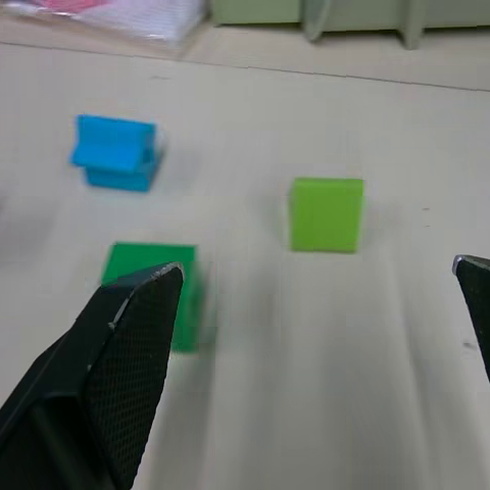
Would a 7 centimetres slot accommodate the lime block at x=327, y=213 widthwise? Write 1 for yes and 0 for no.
1
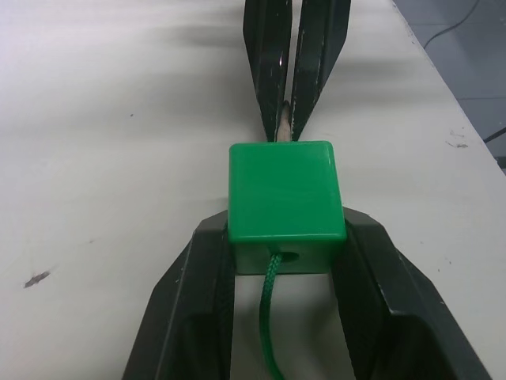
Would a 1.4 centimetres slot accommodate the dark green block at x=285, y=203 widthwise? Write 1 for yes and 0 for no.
0
